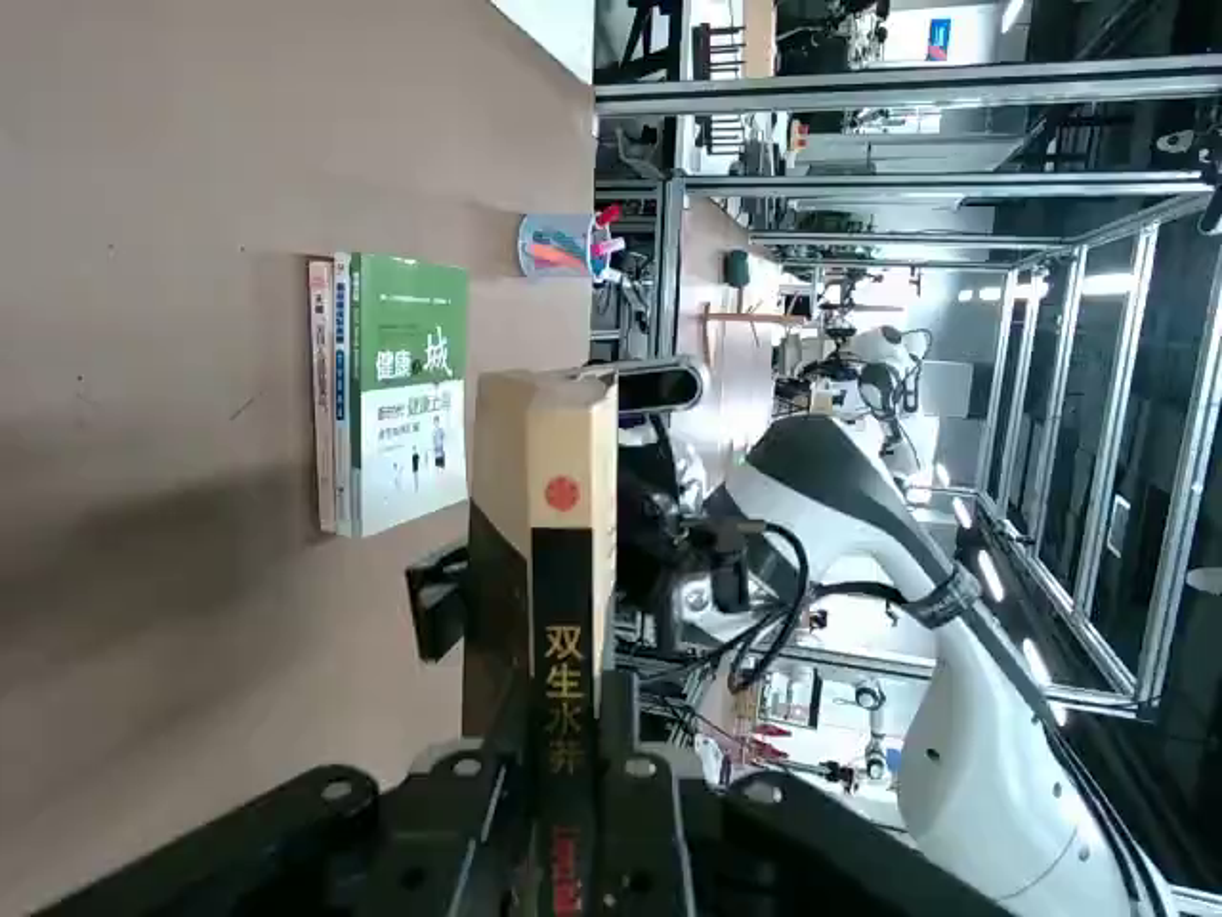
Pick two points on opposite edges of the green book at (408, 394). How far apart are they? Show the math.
Real size ≈ 23.7 cm
Edges: (408, 258), (408, 520)
Size in the image = 520 − 258 = 262 px
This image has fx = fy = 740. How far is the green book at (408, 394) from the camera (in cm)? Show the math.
Depth = focal length × real size / size in the image = 740 × 23.7 / 262 = 66.9 cm
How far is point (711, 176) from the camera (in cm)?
181.6
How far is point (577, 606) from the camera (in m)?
0.13
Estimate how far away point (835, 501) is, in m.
0.49
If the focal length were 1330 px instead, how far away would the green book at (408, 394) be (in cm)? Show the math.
Depth = focal length × real size / size in the image = 1330 × 23.7 / 262 = 120.3 cm
